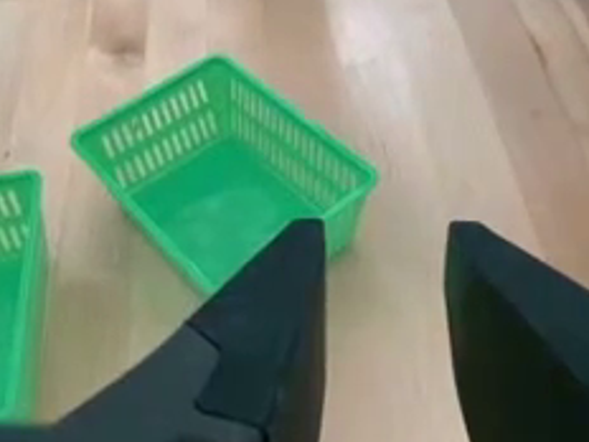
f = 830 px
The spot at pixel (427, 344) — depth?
roughly 0.438 m
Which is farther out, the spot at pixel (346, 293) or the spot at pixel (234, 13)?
the spot at pixel (234, 13)
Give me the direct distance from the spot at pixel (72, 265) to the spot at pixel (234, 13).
roughly 0.254 m
